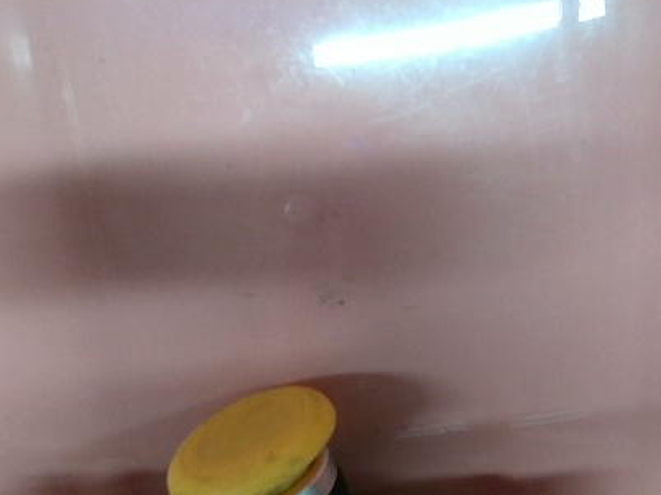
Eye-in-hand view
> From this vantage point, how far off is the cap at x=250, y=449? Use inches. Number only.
5.3
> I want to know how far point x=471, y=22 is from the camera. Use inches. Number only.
5.4
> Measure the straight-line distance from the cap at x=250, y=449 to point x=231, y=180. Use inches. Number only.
2.4
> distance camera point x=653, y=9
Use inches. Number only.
5.3
